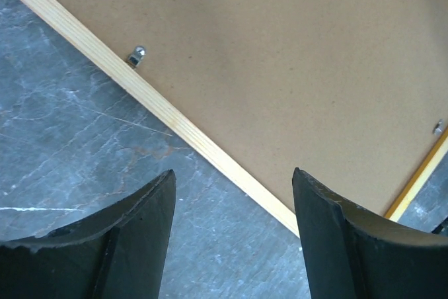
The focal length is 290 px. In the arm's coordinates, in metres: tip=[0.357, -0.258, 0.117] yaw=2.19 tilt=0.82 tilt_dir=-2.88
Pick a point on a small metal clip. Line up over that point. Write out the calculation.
Small metal clip: at (135, 57)
Where the gripper would land: (192, 148)
Gap right in the image ≈ -0.042 m
Gap up in the image ≈ 0.073 m
Image right, in the arm's axes = (cos(yaw), sin(yaw)) = (cos(2.19), sin(2.19)) = (-0.580, 0.814)
Image up, in the arm's axes = (-sin(yaw), cos(yaw)) = (-0.814, -0.580)
Move = gap right * image right + gap up * image up = -0.042 * (-0.580, 0.814) + 0.073 * (-0.814, -0.580) = (-0.035, -0.077) m
New position = tip + move = (0.357, -0.258) + (-0.035, -0.077) = (0.322, -0.335) m
Length of the move = sqrt((-0.035)^2 + (-0.077)^2) = 0.085 m
Lined up before moving (within 0.02 m)? 0.085 >= 0.02, so no
